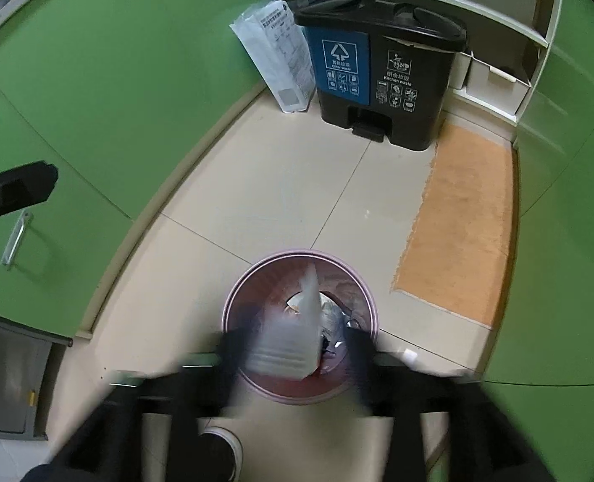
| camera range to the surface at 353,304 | 39.3 centimeters |
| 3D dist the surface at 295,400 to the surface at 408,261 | 38.4 centimeters |
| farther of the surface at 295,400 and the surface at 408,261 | the surface at 408,261 |
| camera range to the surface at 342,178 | 65.2 centimeters |
